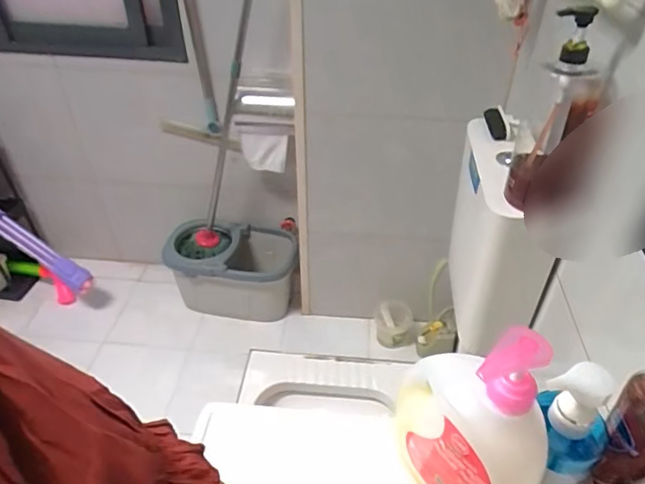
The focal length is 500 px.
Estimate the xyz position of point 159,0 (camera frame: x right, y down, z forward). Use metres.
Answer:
(-0.483, -0.716, 1.492)

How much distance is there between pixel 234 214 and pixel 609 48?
1.32m

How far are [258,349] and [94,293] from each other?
0.63 meters

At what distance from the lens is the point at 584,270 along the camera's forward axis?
0.79m

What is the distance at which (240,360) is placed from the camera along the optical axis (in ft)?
5.49

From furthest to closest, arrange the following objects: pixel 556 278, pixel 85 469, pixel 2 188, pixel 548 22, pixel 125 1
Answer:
pixel 2 188
pixel 125 1
pixel 548 22
pixel 556 278
pixel 85 469

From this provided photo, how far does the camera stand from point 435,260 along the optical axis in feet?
5.01

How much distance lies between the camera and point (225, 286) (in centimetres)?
162.0

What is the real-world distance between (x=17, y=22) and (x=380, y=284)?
129.4 centimetres

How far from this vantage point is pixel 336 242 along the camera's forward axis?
1673 millimetres

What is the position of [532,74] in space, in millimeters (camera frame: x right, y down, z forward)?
(467, -372, 1086)

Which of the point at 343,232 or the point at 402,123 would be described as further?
the point at 343,232

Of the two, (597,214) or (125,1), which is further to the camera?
(125,1)

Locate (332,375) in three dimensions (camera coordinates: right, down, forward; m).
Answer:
(0.035, 0.448, 1.663)

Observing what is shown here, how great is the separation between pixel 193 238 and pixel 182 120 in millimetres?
387

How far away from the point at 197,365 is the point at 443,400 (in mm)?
1334

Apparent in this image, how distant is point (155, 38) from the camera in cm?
153.8

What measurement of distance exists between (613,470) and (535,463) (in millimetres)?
107

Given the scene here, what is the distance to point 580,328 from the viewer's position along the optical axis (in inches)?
32.41

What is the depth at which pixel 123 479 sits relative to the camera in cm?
26.4

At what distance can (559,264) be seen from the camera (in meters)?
0.80

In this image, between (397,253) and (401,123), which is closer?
(401,123)

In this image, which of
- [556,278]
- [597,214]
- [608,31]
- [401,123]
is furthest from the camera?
[401,123]
